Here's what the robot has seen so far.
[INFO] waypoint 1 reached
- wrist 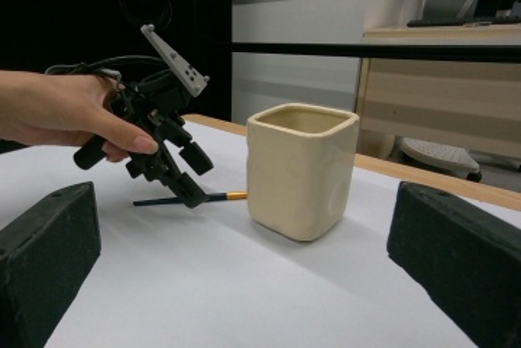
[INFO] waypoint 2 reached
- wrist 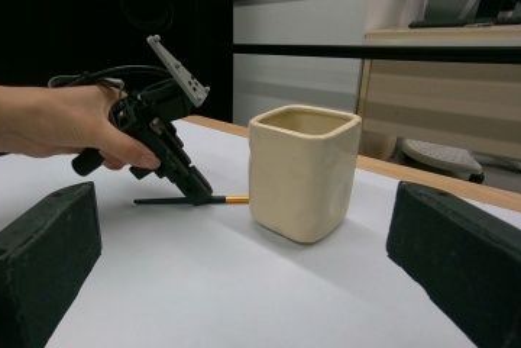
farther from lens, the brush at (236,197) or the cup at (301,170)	brush
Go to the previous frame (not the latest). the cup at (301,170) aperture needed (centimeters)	9.7
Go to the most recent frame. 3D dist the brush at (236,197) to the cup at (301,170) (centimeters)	12.5
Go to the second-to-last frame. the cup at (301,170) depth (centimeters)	25.0
